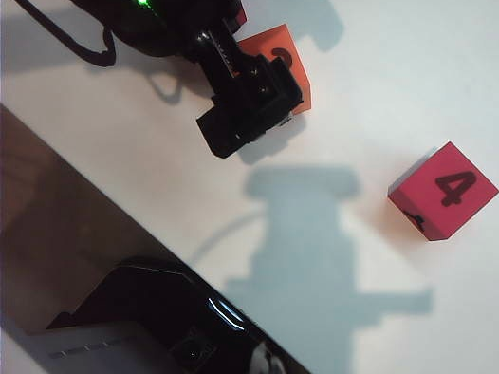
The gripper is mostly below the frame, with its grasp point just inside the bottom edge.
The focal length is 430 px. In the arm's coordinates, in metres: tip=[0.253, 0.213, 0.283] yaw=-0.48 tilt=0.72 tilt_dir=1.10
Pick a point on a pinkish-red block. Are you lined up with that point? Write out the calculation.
Pinkish-red block: pixel (448, 190)
Where the gripper would land if lowered straight down: (304, 303)
Offset right in the image ≈ 0.102 m
Offset up in the image ≈ 0.084 m
Image right, in the arm's axes = (cos(yaw), sin(yaw)) = (cos(-0.48), sin(-0.48)) = (0.887, -0.462)
Image up, in the arm's axes = (-sin(yaw), cos(yaw)) = (0.462, 0.887)
Move = offset right * image right + offset up * image up = 0.102 * (0.887, -0.462) + 0.084 * (0.462, 0.887) = (0.129, 0.027) m
Target = tip + move = (0.253, 0.213) + (0.129, 0.027) = (0.382, 0.240) m
Distance to move = sqrt(0.129^2 + 0.027^2) = 0.132 m
Lined up (within 0.02 m)? 0.132 >= 0.02, so no
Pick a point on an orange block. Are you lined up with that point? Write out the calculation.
Orange block: pixel (275, 43)
Where the gripper would land if lowered straight down: (304, 303)
Offset right in the image ≈ -0.022 m
Offset up in the image ≈ 0.190 m
Image right, in the arm's axes = (cos(yaw), sin(yaw)) = (cos(-0.48), sin(-0.48)) = (0.887, -0.462)
Image up, in the arm's axes = (-sin(yaw), cos(yaw)) = (0.462, 0.887)
Move = offset right * image right + offset up * image up = -0.022 * (0.887, -0.462) + 0.190 * (0.462, 0.887) = (0.068, 0.179) m
Target = tip + move = (0.253, 0.213) + (0.068, 0.179) = (0.321, 0.392) m
Distance to move = sqrt(0.068^2 + 0.179^2) = 0.191 m
Lined up (within 0.02 m)? 0.191 >= 0.02, so no
